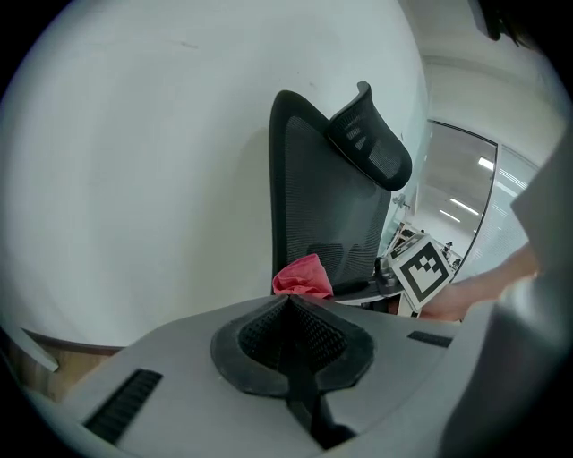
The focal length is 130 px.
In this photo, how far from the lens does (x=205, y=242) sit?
255 millimetres

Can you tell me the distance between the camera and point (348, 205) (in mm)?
318

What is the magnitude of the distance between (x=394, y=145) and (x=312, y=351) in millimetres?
503

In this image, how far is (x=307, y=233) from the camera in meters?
0.26

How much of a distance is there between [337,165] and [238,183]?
213mm

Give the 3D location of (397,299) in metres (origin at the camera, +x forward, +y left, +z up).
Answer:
(0.121, -0.129, -0.083)

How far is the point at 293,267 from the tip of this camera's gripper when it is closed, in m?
0.10

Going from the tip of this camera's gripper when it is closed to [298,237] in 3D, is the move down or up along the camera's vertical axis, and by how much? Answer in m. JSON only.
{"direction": "up", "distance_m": 0.036}

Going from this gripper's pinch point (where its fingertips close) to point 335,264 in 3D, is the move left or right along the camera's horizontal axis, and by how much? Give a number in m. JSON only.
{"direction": "right", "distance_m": 0.114}

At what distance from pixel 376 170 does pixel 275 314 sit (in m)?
0.41

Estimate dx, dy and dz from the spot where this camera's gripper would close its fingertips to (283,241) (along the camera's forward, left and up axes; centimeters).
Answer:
(12.1, 1.5, 3.2)

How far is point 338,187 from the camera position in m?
0.29

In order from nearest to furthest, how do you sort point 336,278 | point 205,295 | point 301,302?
point 301,302
point 205,295
point 336,278

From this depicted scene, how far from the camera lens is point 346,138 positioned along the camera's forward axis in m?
0.23

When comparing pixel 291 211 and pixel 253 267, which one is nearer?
pixel 291 211

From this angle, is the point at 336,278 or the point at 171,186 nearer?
the point at 171,186

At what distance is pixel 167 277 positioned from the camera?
0.742 feet

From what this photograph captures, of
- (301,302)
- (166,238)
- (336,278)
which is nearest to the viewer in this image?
(301,302)

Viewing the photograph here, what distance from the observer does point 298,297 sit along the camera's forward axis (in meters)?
0.10

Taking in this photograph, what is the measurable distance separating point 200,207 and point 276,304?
0.23 metres

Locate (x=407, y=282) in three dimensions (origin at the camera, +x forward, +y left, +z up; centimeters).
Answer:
(11.4, -13.3, -6.0)

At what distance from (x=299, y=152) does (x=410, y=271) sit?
244mm

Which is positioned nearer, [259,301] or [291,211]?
[259,301]

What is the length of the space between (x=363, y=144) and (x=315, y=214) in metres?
0.20

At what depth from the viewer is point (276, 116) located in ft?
0.57

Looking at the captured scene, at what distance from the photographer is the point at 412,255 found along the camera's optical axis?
0.12 metres

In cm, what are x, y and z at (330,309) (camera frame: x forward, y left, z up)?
(8.0, -2.9, -5.4)
